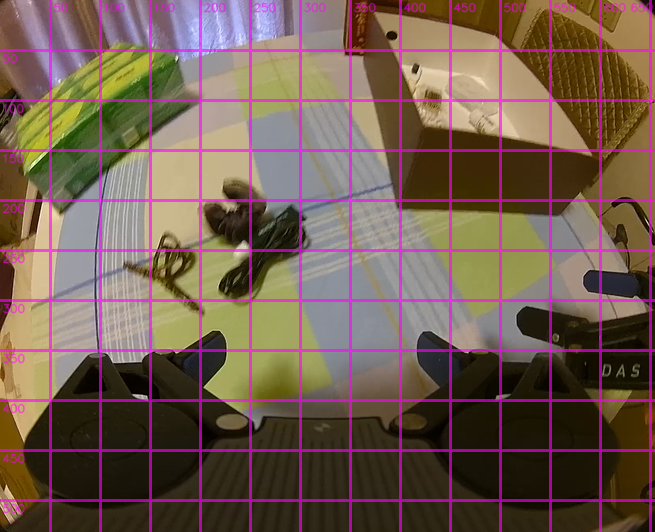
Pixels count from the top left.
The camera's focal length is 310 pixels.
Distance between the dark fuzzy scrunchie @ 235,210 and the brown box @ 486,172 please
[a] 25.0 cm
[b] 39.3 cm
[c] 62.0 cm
a
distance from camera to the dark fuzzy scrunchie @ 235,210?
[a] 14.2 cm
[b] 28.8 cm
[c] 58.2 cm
b
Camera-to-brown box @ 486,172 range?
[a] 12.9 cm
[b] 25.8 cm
b
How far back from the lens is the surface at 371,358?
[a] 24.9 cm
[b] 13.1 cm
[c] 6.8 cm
a
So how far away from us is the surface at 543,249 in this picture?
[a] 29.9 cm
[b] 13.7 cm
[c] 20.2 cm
a
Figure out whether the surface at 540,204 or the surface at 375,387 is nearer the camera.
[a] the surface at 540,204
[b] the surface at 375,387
b
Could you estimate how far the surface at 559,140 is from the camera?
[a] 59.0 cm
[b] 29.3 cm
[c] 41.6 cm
b
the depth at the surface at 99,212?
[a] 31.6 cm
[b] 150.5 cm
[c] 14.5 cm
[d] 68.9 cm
a
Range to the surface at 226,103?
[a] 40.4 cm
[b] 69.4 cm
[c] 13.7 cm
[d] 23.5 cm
a
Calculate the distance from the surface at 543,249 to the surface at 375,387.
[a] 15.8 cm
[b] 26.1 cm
b
